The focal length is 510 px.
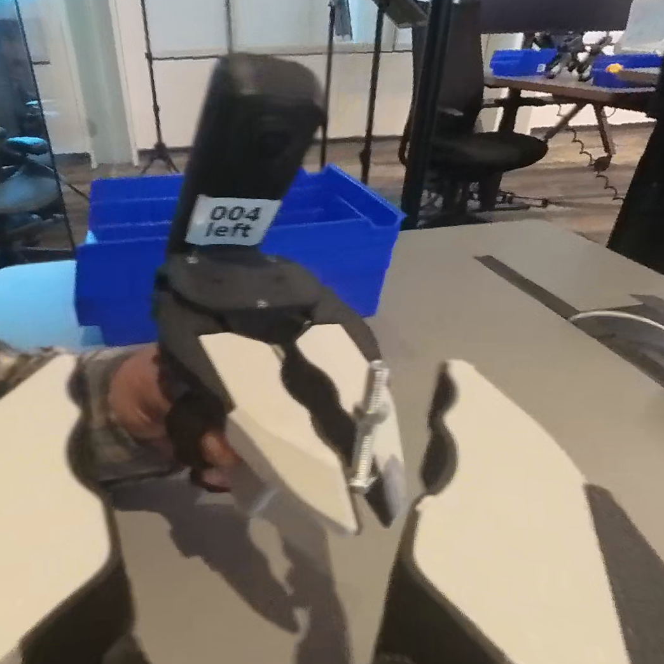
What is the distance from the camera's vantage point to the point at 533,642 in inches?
2.46

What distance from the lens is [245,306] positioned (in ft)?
0.70

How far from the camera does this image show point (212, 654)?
21.9 cm

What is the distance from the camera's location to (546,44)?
427.4 cm

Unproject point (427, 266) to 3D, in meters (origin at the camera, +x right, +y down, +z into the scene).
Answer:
(0.106, -0.072, 0.651)

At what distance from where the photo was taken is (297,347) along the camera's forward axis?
207mm

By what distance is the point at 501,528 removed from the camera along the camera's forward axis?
3.11 inches

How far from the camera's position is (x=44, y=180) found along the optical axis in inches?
87.80

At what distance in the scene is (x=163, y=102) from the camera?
14.696 ft

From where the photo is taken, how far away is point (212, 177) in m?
0.21
